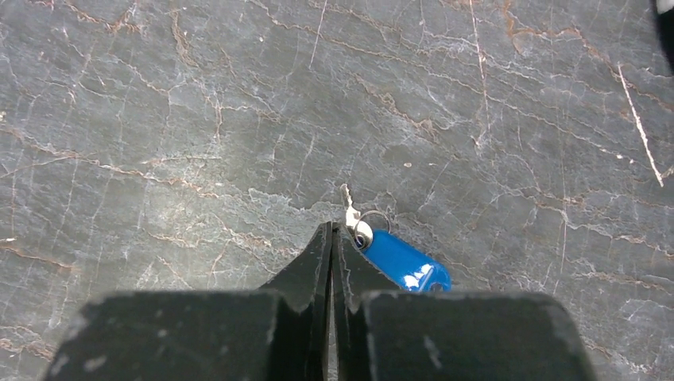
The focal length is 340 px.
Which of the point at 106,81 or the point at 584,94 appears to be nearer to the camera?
the point at 106,81

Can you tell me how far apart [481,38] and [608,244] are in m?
0.125

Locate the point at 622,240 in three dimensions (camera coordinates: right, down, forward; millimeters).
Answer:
(149, 25, 176)

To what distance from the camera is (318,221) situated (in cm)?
16.4

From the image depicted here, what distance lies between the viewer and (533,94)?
0.582 feet

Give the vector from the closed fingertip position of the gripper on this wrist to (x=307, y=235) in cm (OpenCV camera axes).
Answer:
(-1.1, 0.4, 1.4)

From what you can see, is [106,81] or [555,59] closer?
[106,81]

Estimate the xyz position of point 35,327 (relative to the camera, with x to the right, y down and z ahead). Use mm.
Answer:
(-132, 60, 150)

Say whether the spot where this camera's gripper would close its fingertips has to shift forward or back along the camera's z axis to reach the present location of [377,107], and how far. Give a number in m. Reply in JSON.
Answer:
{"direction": "forward", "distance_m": 0.020}

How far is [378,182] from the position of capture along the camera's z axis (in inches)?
6.60

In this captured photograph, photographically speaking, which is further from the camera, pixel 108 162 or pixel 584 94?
pixel 584 94

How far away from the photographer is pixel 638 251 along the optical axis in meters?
0.177

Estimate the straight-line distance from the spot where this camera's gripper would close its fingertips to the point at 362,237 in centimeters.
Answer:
1.9

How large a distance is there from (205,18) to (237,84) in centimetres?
3.6

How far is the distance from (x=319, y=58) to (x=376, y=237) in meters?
0.092

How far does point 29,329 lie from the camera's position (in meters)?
0.150

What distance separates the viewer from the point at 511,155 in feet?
0.572

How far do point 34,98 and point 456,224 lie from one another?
0.207 meters

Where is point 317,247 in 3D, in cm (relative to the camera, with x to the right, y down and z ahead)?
(-0.6, 1.8, 11.3)

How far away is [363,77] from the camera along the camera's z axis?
0.170 m

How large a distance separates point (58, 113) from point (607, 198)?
0.273 metres

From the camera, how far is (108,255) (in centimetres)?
15.5

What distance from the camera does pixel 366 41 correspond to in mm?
172

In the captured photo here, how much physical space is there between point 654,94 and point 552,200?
0.083m

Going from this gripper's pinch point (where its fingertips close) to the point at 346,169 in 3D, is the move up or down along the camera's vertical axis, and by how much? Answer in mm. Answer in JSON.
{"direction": "up", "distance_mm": 28}
